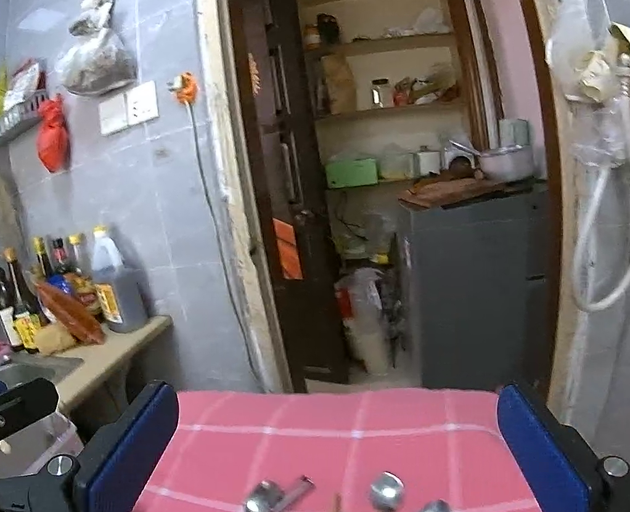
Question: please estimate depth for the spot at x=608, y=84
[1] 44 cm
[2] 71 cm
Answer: 1

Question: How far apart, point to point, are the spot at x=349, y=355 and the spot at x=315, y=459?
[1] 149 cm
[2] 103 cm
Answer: 1

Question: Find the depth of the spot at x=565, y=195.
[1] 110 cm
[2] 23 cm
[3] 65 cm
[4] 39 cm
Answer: 3

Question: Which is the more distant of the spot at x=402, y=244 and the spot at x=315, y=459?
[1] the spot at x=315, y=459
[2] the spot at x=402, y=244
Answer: 2

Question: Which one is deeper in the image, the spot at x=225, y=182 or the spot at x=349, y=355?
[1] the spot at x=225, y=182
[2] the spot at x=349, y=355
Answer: 2

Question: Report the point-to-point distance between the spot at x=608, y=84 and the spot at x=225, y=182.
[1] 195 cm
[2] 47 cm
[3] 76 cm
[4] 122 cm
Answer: 3

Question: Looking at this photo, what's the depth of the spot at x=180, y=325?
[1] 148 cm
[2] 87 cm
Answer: 2

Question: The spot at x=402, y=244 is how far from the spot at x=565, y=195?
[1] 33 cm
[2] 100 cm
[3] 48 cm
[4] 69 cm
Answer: 4

